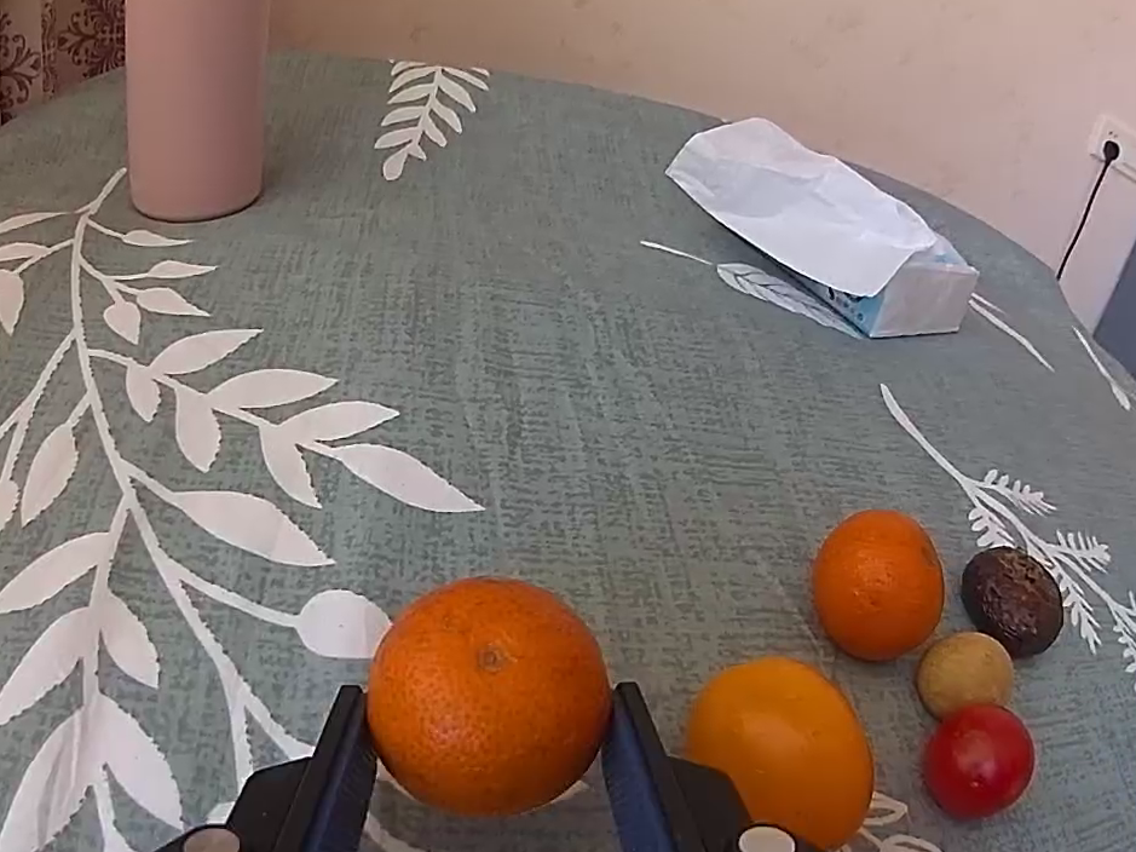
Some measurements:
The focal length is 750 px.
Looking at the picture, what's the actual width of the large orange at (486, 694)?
0.037 metres

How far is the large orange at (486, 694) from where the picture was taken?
Roughly 0.103 metres.

